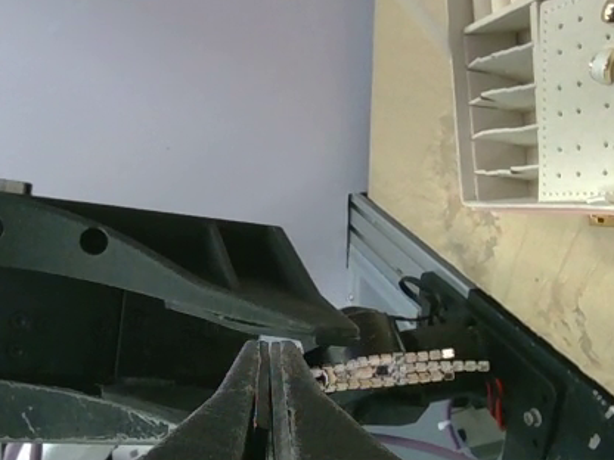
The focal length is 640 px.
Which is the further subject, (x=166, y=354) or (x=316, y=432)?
(x=166, y=354)

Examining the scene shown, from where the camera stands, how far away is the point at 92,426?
0.185m

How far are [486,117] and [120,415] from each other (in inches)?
11.16

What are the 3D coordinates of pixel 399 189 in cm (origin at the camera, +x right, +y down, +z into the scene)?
(9.3, -4.0, 66.7)

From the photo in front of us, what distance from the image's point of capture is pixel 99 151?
2.173 ft

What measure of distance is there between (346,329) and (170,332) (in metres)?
0.082

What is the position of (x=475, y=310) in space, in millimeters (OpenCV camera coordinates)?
(141, 68, 539)

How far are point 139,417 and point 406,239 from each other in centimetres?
50.4

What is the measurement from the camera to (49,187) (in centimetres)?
65.9

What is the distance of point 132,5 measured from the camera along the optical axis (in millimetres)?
625

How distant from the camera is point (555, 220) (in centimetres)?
44.3

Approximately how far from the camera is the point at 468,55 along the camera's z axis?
0.381 meters

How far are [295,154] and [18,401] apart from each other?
564 millimetres

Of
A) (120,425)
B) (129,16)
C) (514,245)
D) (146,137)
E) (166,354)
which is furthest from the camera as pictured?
(146,137)

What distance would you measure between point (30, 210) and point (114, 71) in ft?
1.596

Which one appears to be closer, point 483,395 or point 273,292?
point 273,292

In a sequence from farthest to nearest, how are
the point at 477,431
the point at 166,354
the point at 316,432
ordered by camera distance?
the point at 477,431 > the point at 166,354 > the point at 316,432

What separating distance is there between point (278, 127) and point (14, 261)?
54.2cm

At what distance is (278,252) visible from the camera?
0.215 m

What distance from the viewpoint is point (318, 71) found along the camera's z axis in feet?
2.305

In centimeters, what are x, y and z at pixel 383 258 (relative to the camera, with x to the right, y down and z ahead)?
(8.4, 3.3, 72.0)

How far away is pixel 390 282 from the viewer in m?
0.703

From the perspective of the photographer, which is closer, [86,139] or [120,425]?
[120,425]
